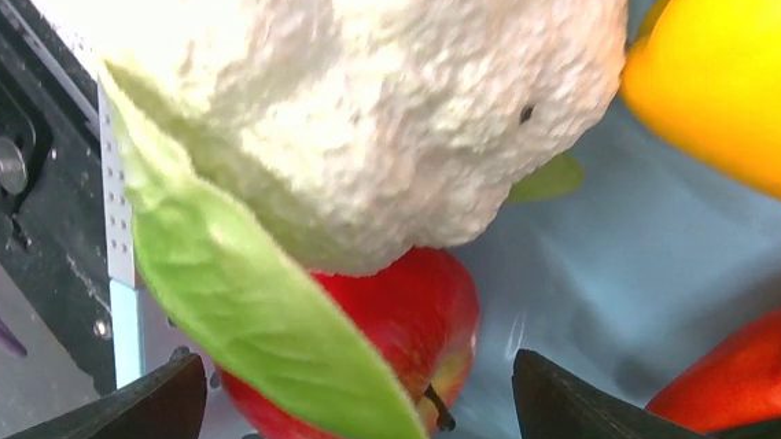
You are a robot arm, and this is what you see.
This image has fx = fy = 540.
<question>what sideways move puts the gripper in line with the pepper at (755, 377)?</question>
<answer>That's 9.0 cm to the right.</answer>
<question>how far left-right is the red fruit at (417, 309) relative to the hand</question>
<answer>1.5 cm to the right.</answer>
